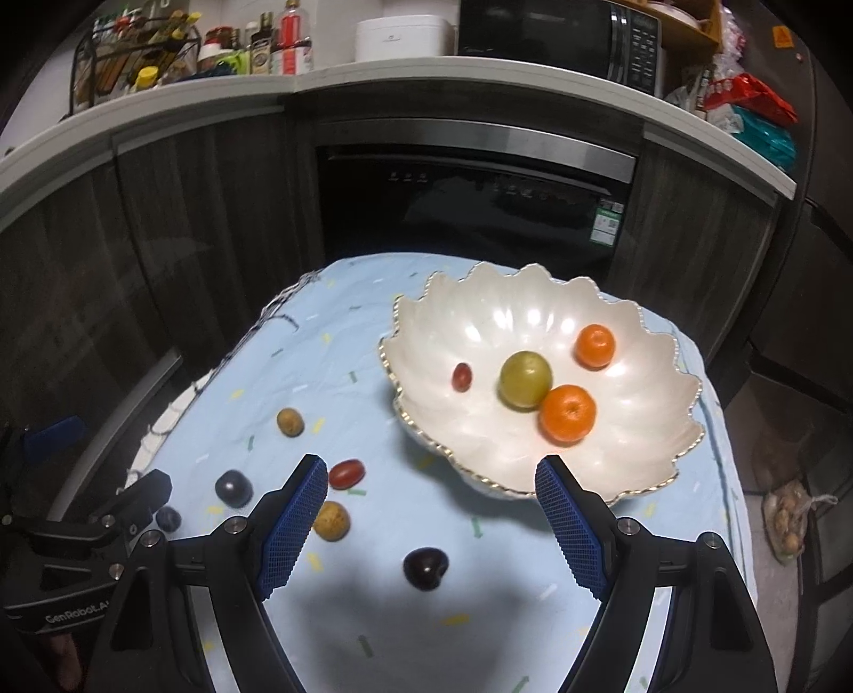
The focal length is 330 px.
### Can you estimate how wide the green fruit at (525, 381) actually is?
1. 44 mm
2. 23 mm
1. 44 mm

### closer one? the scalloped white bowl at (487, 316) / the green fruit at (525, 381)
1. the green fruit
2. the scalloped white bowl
1. the green fruit

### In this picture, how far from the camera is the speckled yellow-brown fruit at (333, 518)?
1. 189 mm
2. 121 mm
1. 189 mm

